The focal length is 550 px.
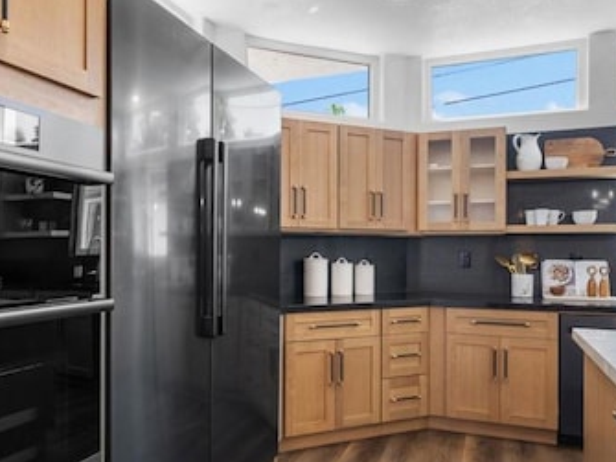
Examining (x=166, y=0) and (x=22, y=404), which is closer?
(x=22, y=404)

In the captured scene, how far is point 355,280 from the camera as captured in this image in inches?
167

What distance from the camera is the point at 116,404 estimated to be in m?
1.68

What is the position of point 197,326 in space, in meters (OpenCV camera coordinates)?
(-0.44, 0.38, 2.17)

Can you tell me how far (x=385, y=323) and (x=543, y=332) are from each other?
1.03m

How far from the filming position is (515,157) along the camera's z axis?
14.2 ft

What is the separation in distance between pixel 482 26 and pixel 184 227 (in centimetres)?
297

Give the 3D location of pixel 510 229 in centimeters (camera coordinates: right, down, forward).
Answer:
(149, -1, 412)

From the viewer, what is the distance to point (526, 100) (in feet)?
14.7

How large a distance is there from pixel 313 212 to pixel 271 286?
1020 millimetres

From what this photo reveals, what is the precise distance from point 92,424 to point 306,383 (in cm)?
203

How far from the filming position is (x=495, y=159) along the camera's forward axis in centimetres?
423

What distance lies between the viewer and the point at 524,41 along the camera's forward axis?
4.35m

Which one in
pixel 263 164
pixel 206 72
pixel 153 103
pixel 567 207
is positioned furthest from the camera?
pixel 567 207

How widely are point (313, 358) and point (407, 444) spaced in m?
0.88

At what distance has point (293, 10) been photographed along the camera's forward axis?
372 centimetres

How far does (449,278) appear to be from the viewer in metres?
4.55

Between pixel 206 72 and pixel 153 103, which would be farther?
pixel 206 72

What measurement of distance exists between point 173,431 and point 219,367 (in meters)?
0.42

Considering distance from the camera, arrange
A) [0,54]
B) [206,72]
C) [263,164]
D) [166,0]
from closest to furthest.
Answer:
1. [0,54]
2. [206,72]
3. [263,164]
4. [166,0]

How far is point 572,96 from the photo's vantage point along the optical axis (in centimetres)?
438

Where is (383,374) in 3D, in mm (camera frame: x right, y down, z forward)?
(512, 988, 3754)

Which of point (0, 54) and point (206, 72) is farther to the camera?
point (206, 72)
